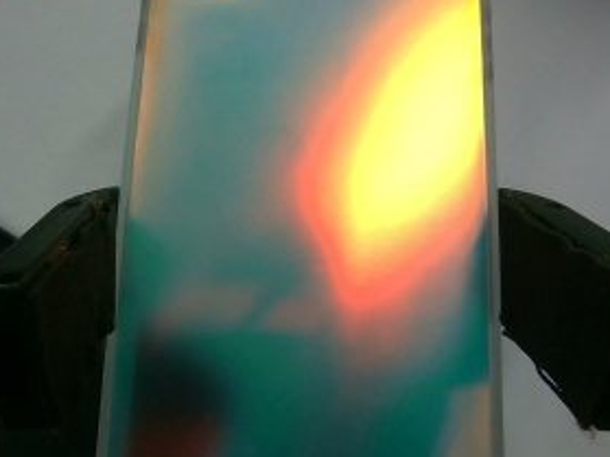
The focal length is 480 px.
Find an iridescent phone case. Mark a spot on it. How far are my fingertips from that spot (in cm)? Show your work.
Where the fingertips would meet: at (300, 233), depth ≈ 11.4 cm
Iridescent phone case: at (307, 342), depth ≈ 8.4 cm
Forward = object depth − fingertip depth = 8.4 − 11.4 = -3.0 cm
Right of the fingertips ≈ -0.1 cm
Down from the fingertips ≈ 1.7 cm
Distance = √(forward² + right² + down²) = √((-3.0)² + (-0.1)² + 1.7²) = 3.4 cm
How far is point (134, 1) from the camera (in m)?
0.207
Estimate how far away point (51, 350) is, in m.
0.067
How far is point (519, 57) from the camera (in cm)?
18.0
